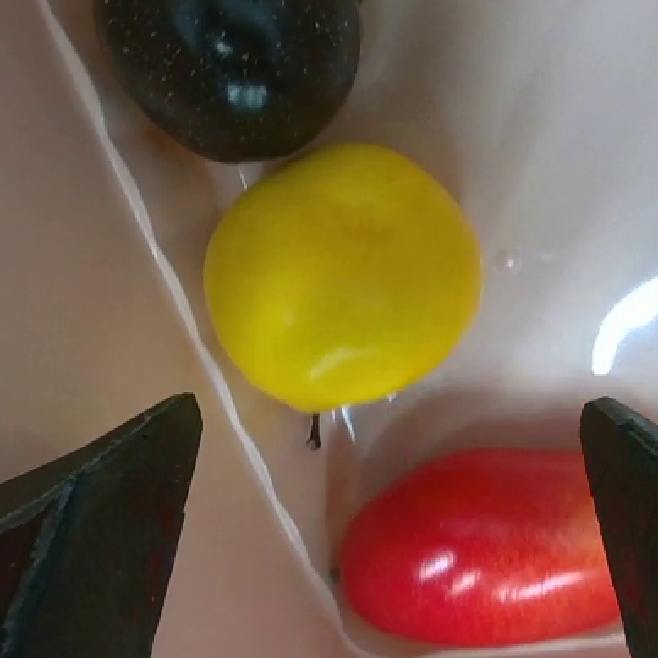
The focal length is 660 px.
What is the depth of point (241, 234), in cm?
16.4
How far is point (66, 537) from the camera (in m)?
0.091
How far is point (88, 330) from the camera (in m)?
0.161
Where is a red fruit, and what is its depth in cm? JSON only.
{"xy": [482, 548], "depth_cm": 20.1}
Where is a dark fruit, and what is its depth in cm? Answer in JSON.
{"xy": [229, 32], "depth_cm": 14.3}
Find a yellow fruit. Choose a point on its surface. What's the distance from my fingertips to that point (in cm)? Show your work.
Where the fingertips would meet: pixel (391, 416), depth ≈ 14.9 cm
Yellow fruit: pixel (342, 276), depth ≈ 15.6 cm
Ahead = object depth - fingertip depth = 15.6 - 14.9 = 0.7 cm
Right of the fingertips ≈ -1.2 cm
Down from the fingertips ≈ -3.2 cm
Total distance = √(ahead² + right² + down²) = √(0.7² + (-1.2)² + (-3.2)²) = 3.5 cm
